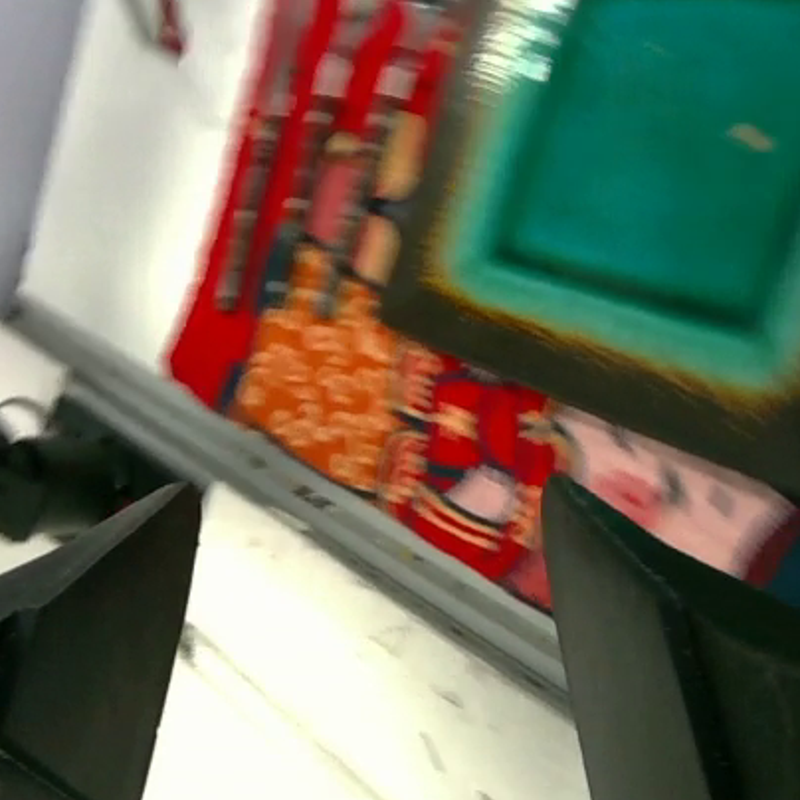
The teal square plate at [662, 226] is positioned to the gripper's right.
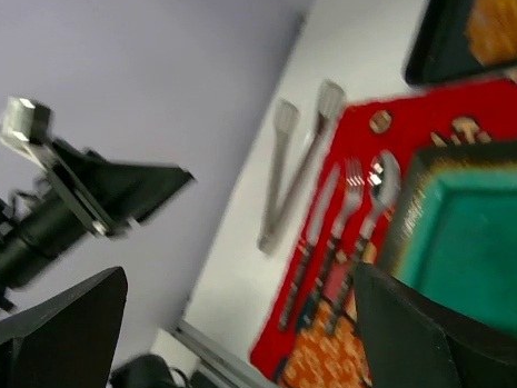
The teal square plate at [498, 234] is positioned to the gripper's right.
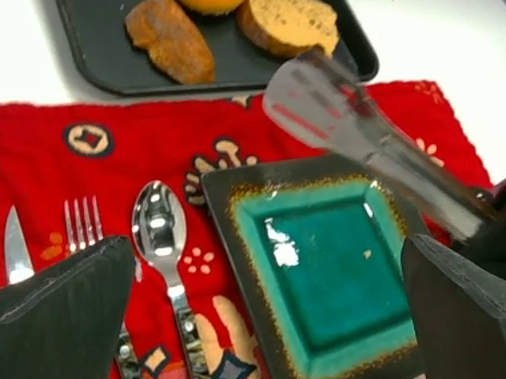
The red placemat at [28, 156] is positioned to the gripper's left.
